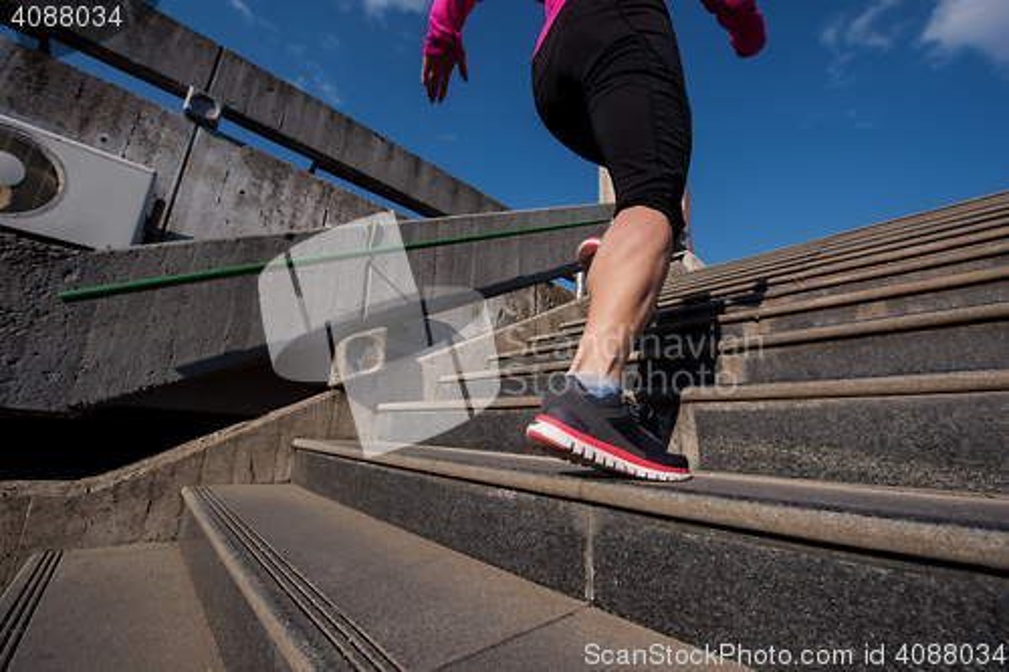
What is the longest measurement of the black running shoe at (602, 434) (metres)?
0.264 m.
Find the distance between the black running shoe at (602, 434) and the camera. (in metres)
0.867 m.
